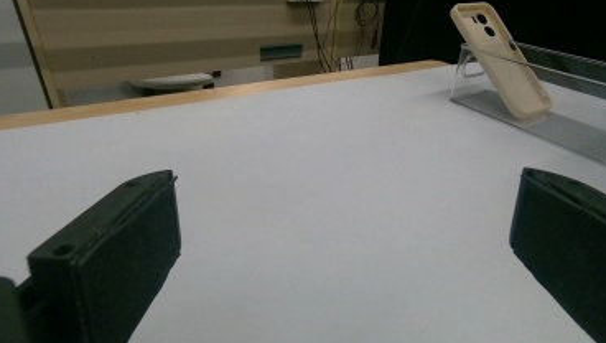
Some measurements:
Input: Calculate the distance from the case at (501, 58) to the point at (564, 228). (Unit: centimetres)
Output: approx. 41.7 centimetres
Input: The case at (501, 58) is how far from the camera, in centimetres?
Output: approx. 42.3 centimetres
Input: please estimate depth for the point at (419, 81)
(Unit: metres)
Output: approx. 0.548 metres
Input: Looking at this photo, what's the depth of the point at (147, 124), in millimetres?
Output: approx. 367 millimetres
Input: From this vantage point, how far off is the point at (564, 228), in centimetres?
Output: approx. 7.8 centimetres
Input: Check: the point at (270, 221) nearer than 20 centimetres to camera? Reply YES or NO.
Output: NO
